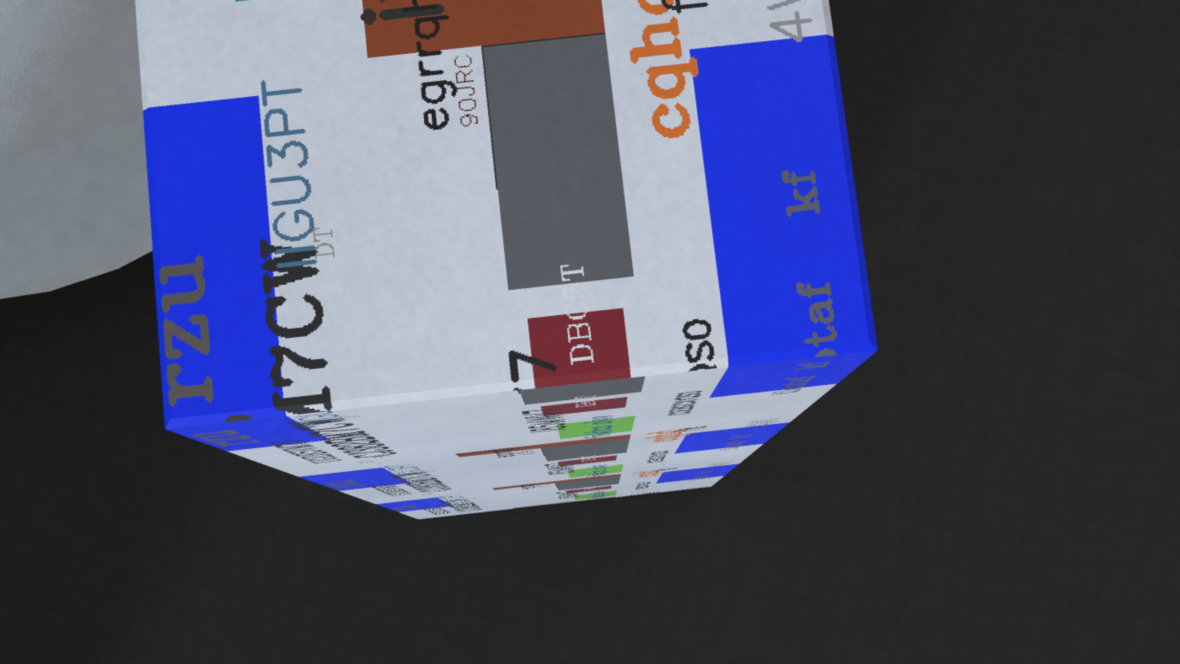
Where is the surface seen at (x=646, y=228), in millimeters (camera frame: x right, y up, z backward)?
(5, 10, -150)

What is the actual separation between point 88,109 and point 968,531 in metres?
0.225

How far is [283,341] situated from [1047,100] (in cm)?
27.2

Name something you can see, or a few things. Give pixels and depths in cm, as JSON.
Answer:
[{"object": "box", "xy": [499, 239], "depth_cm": 15.0}]

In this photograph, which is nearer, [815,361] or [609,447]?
[815,361]

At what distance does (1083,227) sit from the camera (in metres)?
0.372

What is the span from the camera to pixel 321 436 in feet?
0.556

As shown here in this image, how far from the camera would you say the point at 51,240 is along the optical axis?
354 mm

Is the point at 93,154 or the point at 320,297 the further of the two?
the point at 93,154

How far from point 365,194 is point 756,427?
85mm

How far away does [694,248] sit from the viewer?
150 millimetres

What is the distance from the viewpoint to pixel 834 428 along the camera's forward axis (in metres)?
0.365

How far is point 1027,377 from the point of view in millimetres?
367

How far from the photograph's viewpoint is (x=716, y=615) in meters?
0.359

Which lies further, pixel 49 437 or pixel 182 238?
pixel 49 437

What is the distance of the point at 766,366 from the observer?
0.152 m

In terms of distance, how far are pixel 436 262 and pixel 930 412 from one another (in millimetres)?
236

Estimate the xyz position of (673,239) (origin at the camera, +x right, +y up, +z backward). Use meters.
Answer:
(0.008, 0.009, -0.150)
